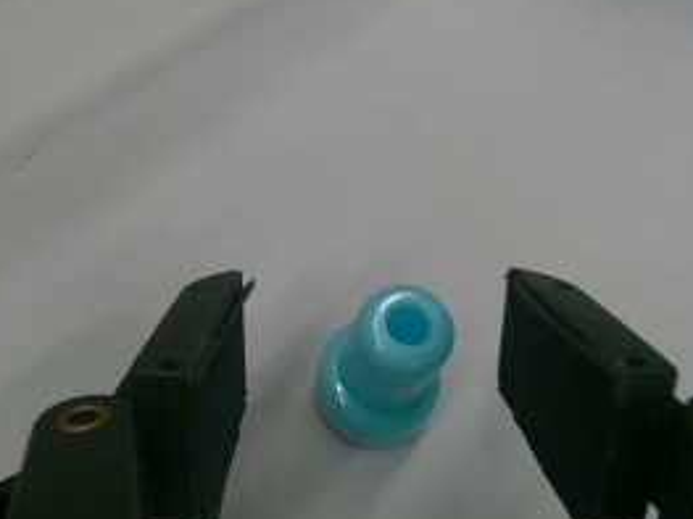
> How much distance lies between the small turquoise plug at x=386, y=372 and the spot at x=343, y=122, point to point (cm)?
9.6
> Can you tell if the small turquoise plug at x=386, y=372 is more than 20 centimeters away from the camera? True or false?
false
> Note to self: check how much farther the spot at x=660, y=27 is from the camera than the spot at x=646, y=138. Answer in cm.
3.4
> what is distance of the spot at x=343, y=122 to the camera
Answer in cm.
17.2
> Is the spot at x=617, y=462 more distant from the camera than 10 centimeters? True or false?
false
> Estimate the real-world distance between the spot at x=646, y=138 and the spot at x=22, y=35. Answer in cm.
19.8
